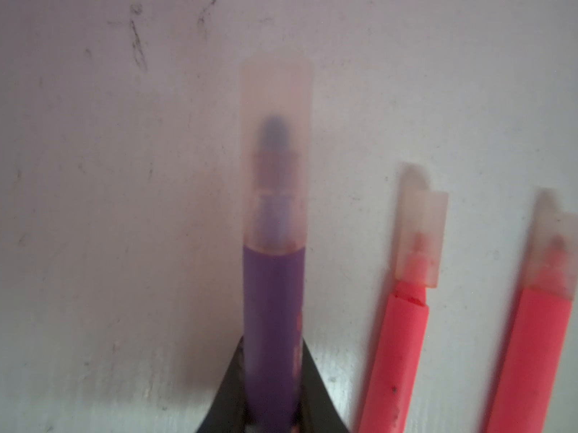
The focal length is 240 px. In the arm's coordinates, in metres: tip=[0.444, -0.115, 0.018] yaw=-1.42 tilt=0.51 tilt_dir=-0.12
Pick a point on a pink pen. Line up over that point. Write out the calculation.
Pink pen: pixel (405, 337)
Where the gripper would land: (268, 352)
Error right in the picture ≈ 0.053 m
Error up in the picture ≈ 0.004 m
Picture right, in the arm's axes = (cos(yaw), sin(yaw)) = (cos(-1.42), sin(-1.42)) = (0.150, -0.989)
Picture up, in the arm's axes = (-sin(yaw), cos(yaw)) = (0.989, 0.150)
Move = error right × picture right + error up × picture up = 0.053 × (0.150, -0.989) + 0.004 × (0.989, 0.150) = (0.012, -0.052) m
Target = tip + move = (0.444, -0.115) + (0.012, -0.052) = (0.456, -0.167) m
Length of the move = √(0.012² + (-0.052)²) = 0.053 m
Lined up before the move (within 0.02 m)? 0.053 ≥ 0.02, so no
